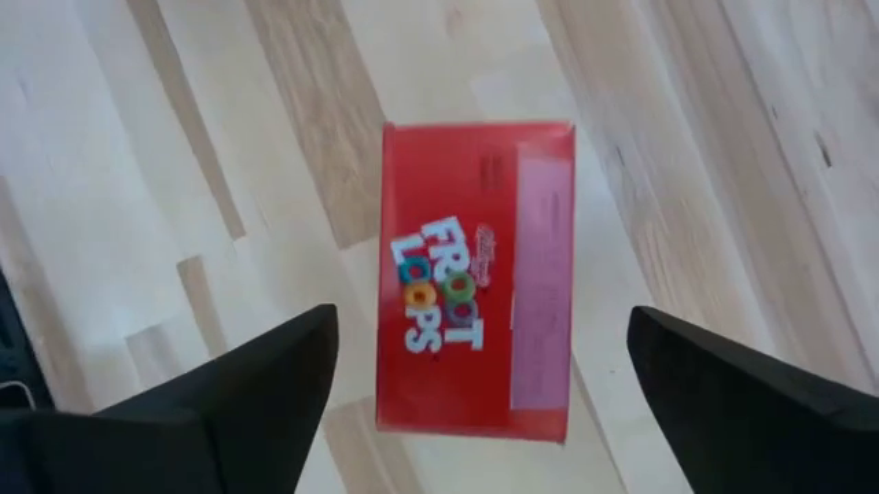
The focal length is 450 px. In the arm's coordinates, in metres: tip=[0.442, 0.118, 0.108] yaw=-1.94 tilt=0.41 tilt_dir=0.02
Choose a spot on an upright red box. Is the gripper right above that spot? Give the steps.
Upright red box: at (475, 298)
Where the gripper would land: (488, 326)
Offset right in the picture ~ -0.002 m
Offset up in the picture ~ 0.008 m
Picture right, in the arm's axes = (cos(yaw), sin(yaw)) = (cos(-1.94), sin(-1.94)) = (-0.361, -0.933)
Picture up, in the arm's axes = (-sin(yaw), cos(yaw)) = (0.933, -0.361)
Move = offset right * picture right + offset up * picture up = -0.002 * (-0.361, -0.933) + 0.008 * (0.933, -0.361) = (0.008, -0.001) m
Goal = tip + move = (0.442, 0.118) + (0.008, -0.001) = (0.450, 0.117) m
Length of the move = sqrt(0.008**2 + (-0.001)**2) = 0.008 m
Lined up (within 0.02 m)? 0.008 < 0.02, so yes
